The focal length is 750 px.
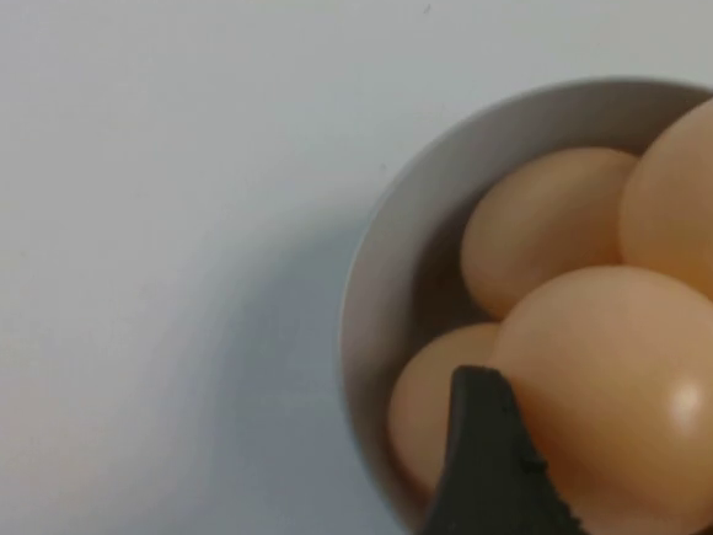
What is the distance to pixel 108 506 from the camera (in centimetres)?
22.8

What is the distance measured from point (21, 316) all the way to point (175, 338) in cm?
5.9

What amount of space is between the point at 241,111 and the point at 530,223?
135 mm

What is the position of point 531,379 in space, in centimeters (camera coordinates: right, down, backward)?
(2.9, 1.8, -12.4)

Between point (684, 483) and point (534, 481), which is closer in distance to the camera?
point (534, 481)

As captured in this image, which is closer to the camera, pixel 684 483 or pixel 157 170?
pixel 684 483

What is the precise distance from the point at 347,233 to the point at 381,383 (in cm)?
7.3

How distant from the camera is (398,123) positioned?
254mm

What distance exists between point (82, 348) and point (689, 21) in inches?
8.85

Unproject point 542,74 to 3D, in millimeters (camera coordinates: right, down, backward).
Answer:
(62, -64, -248)

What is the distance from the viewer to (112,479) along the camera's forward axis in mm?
231

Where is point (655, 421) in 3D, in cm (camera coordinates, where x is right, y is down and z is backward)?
(4.6, 2.3, -11.5)

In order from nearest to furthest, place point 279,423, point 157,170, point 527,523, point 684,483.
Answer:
point 527,523 → point 684,483 → point 279,423 → point 157,170

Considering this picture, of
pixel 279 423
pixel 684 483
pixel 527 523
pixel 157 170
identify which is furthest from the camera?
pixel 157 170

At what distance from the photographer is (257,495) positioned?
219 millimetres

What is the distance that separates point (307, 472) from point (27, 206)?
0.146 metres

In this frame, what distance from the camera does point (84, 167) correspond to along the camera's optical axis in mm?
277

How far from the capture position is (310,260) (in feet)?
0.796

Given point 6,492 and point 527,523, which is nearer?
point 527,523

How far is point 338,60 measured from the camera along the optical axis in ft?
0.880

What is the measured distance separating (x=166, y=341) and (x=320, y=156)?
0.080 metres

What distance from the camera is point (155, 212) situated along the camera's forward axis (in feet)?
0.862

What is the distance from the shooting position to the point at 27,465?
23.9cm
